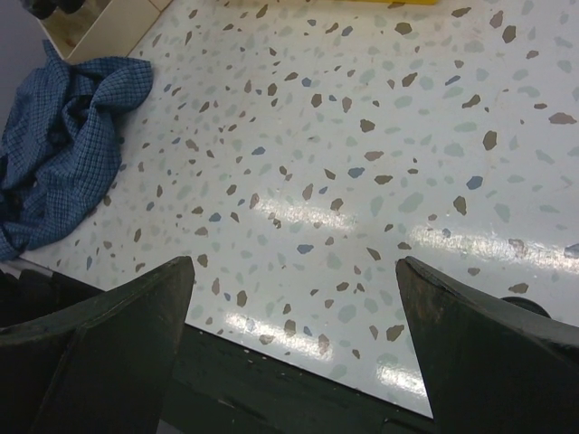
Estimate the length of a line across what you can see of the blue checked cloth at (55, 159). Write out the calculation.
True size: about 35.7 cm
Endpoints: (17, 255), (95, 60)
Size in pixels = sqrt((95 - 17)^2 + (255 - 60)^2) = 210 px
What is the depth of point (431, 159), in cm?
36.7
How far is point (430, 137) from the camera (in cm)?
37.3
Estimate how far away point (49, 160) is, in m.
0.56
